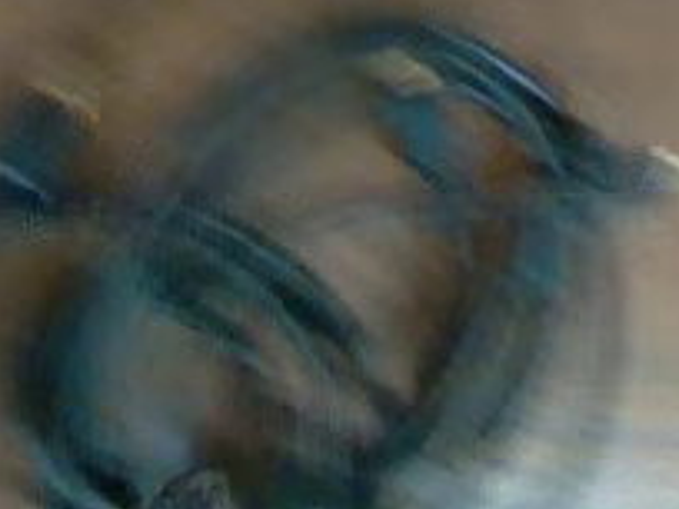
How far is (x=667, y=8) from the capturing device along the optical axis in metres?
0.33

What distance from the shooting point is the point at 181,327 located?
27.9 centimetres

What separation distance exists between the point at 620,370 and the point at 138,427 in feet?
0.46

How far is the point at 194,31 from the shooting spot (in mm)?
276

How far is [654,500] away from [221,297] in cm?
14.9

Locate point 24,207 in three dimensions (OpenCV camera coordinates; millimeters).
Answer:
(-69, -11, 266)

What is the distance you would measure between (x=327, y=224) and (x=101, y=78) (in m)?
0.07

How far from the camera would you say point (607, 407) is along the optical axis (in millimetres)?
323

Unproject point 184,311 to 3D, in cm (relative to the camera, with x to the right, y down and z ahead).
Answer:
(-3.6, 1.3, 27.9)

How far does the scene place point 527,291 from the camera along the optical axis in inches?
12.27

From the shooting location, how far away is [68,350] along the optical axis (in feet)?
0.89

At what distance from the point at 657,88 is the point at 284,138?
0.394 feet

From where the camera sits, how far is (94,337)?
27.2 cm

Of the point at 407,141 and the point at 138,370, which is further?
the point at 407,141

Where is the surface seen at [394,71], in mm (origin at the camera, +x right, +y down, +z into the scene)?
(15, -50, 294)

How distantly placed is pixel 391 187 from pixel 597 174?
67mm

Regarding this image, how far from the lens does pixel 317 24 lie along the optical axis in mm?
287

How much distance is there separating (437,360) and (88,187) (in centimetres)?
10.1

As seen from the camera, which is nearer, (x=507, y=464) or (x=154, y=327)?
(x=154, y=327)

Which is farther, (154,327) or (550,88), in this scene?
(550,88)

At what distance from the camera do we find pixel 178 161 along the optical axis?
0.28m
